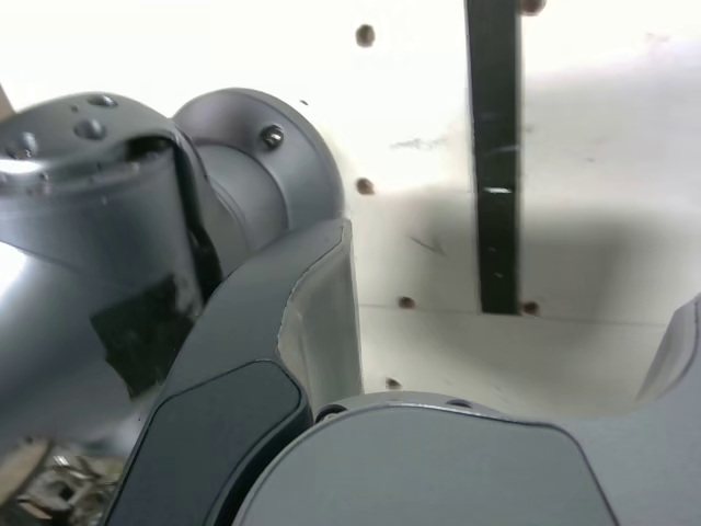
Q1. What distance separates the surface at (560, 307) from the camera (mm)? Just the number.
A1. 208

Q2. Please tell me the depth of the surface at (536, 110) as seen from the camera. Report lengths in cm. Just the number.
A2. 16.9

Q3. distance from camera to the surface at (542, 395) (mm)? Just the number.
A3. 239

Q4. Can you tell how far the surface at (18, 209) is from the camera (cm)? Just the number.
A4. 10.7

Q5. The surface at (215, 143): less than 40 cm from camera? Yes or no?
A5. yes

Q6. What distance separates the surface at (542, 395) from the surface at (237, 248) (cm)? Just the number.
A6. 18.6

